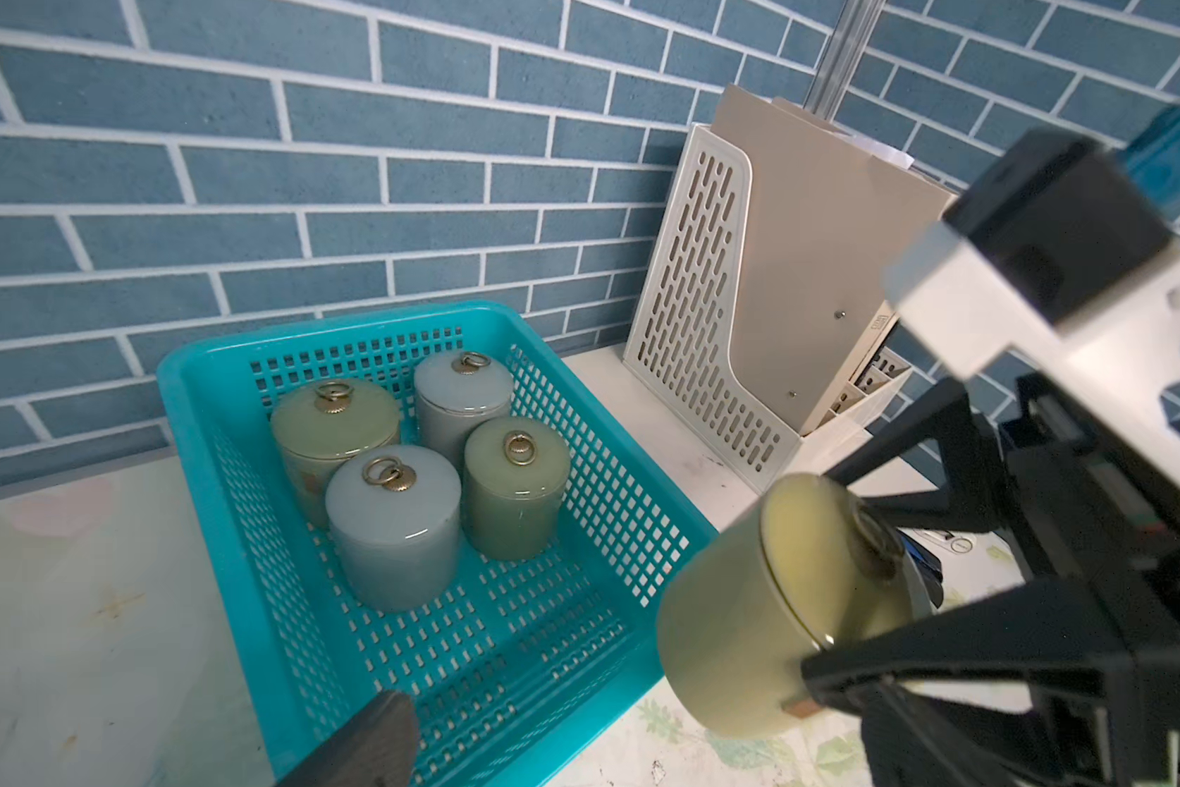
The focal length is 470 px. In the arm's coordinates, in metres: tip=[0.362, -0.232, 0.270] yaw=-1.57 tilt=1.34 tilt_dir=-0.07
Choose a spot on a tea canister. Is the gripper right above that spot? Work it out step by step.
Tea canister: pixel (730, 632)
Spot straight below the gripper: below the image
Gap right in the image ≈ 0.049 m
Gap up in the image ≈ 0.044 m
Image right, in the arm's axes = (cos(yaw), sin(yaw)) = (cos(-1.57), sin(-1.57)) = (0.001, -1.000)
Image up, in the arm's axes = (-sin(yaw), cos(yaw)) = (1.000, 0.001)
Move = gap right · image right + gap up · image up = 0.049 · (0.001, -1.000) + 0.044 · (1.000, 0.001) = (0.044, -0.049) m
Goal = tip + move = (0.362, -0.232) + (0.044, -0.049) = (0.406, -0.281) m
Length of the move = √(0.044² + (-0.049)²) = 0.066 m
Lined up (within 0.02 m)? 0.066 ≥ 0.02, so no
